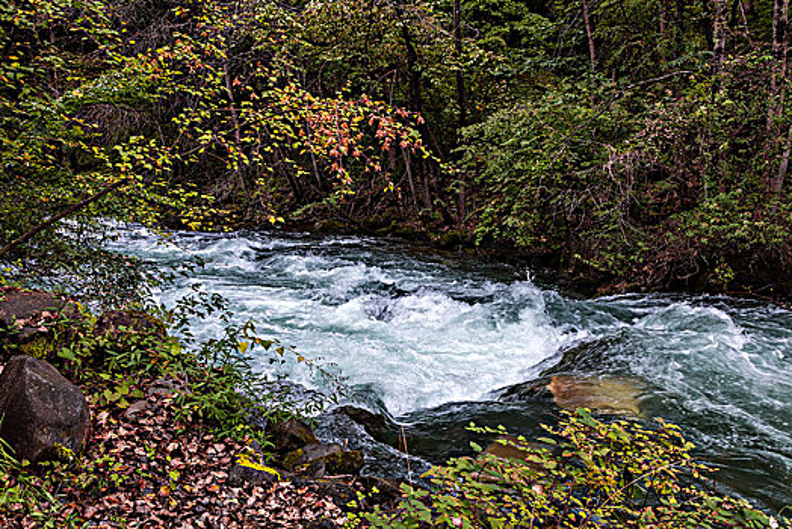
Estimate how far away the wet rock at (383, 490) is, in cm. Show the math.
Endpoints: (358, 480), (400, 485)
Physical size ≈ 34.7 cm
Size in the image = √((400 − 358)² + (485 − 480)²) = 42 px
Focal length ≈ 430 px
Depth = focal length × physical size / size in the image = 430 × 34.7 / 42 = 355.3 cm
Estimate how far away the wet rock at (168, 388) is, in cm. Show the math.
Endpoints: (146, 385), (183, 389)
Physical size ≈ 34.6 cm
Size in the image = √((183 − 146)² + (389 − 385)²) = 37 px
Depth = focal length × physical size / size in the image = 430 × 34.6 / 37 = 402.1 cm
